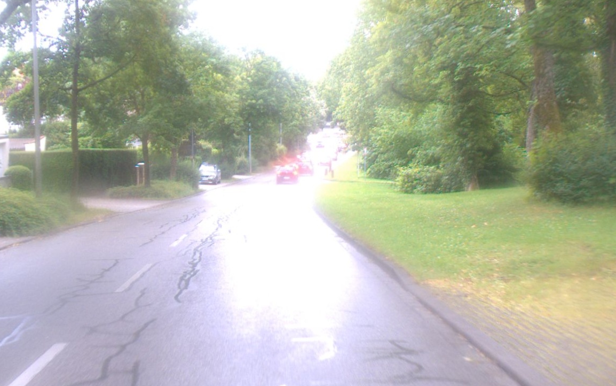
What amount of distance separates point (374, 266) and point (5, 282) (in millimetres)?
5372

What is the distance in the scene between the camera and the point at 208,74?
1657 inches

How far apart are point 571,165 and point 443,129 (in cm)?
2639

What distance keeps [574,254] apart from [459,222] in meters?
4.76

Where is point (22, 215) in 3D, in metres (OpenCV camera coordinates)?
(-6.74, 0.50, 20.15)

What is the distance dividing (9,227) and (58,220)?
2.01 metres

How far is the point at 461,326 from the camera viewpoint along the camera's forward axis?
836cm

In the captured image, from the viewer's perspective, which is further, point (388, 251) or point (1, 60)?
point (1, 60)

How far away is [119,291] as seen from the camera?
1018 cm

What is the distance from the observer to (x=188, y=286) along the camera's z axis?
35.6 feet

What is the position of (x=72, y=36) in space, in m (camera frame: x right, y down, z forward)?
(-8.65, -5.47, 31.14)

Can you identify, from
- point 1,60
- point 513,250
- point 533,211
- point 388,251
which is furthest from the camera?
point 1,60

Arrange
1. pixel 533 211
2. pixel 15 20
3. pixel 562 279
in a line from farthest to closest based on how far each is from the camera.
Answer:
pixel 15 20 > pixel 533 211 > pixel 562 279

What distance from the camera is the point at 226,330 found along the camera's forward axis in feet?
25.7

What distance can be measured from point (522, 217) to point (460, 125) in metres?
22.4

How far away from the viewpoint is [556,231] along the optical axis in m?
13.7

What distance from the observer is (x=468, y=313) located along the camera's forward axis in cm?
898

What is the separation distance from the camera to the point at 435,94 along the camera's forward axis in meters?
41.9

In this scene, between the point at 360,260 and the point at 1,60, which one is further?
the point at 1,60

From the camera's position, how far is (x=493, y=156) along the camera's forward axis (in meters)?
44.3

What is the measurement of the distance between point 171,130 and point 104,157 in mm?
4517

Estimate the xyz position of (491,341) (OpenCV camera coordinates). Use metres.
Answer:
(1.57, 1.21, 7.52)

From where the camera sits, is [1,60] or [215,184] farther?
[215,184]
